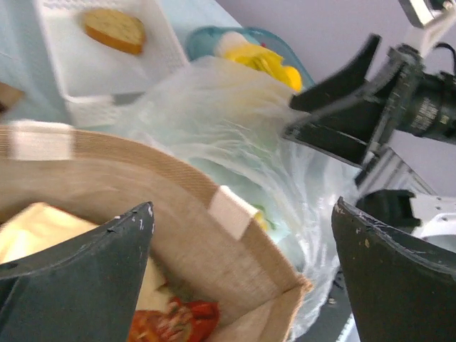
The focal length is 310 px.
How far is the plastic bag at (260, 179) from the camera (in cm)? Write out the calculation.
Real size ≈ 32.8 cm
Edges: (171, 76), (337, 267)
Apparent size = √((337 − 171)² + (267 − 76)²) = 253 px
Depth = focal length × real size / apparent size = 310 × 32.8 / 253 = 40.2 cm
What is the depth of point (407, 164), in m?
0.775
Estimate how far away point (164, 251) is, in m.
0.323
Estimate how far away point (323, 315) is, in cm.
48.8
